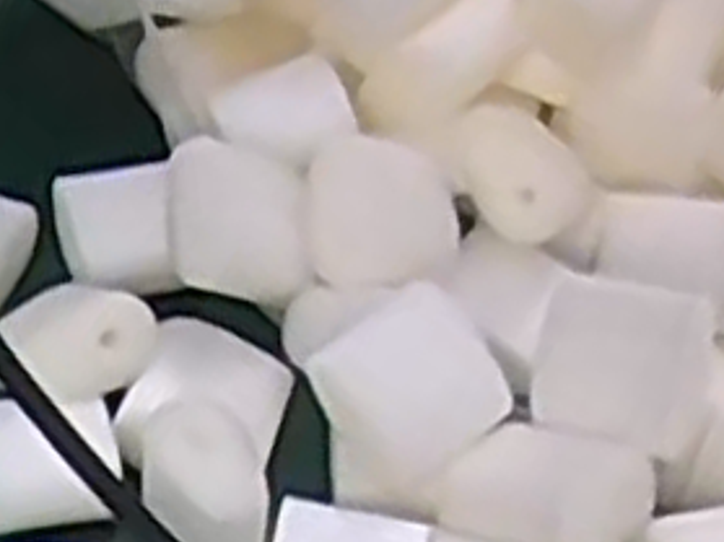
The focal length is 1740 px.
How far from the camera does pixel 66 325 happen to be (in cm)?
41.0

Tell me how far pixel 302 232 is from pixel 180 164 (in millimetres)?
34

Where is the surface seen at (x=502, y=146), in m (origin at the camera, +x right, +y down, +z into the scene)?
(0.035, -0.031, 0.437)

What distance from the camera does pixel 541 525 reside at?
1.212 ft

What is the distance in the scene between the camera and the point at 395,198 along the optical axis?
16.52 inches

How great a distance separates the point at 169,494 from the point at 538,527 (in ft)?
0.257

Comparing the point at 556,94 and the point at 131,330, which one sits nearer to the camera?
the point at 131,330

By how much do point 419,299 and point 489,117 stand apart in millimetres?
69

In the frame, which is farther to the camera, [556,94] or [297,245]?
[556,94]

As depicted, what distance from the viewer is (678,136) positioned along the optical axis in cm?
44.4

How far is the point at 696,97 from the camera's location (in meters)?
0.437

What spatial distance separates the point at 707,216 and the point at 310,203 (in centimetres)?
9.9

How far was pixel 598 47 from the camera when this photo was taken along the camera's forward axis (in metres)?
0.443

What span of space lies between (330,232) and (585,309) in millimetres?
67

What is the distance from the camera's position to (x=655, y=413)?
391mm

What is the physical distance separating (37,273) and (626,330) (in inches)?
6.48

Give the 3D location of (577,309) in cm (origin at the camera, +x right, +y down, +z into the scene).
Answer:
(4.7, 0.9, 38.3)

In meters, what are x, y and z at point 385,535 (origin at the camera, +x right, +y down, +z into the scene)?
(0.005, 0.058, 0.378)

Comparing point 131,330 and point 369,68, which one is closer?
point 131,330

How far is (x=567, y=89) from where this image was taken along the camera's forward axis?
456mm

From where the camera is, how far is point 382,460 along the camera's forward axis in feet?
1.262
